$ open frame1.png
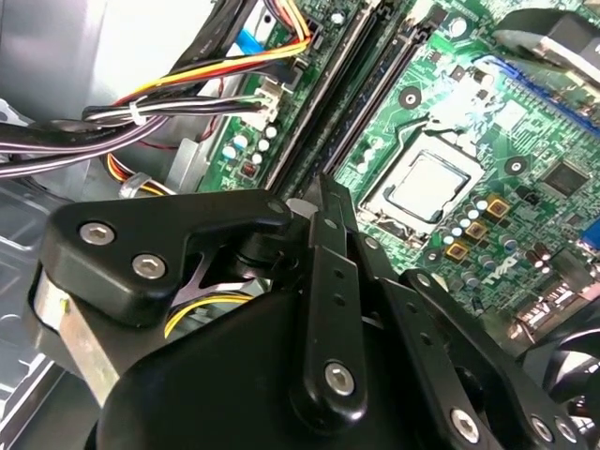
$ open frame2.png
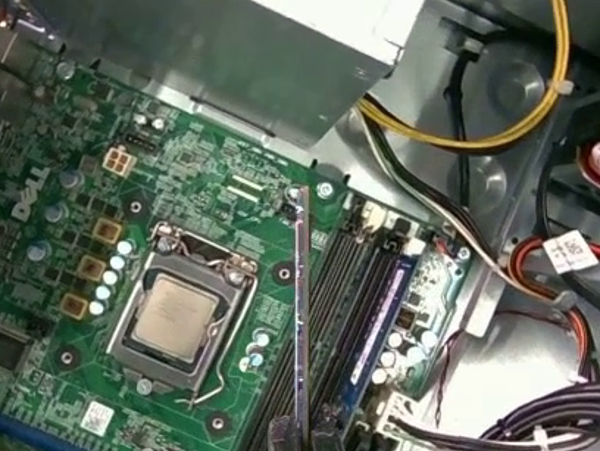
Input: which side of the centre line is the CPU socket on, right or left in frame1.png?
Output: right
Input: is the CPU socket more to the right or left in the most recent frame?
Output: left
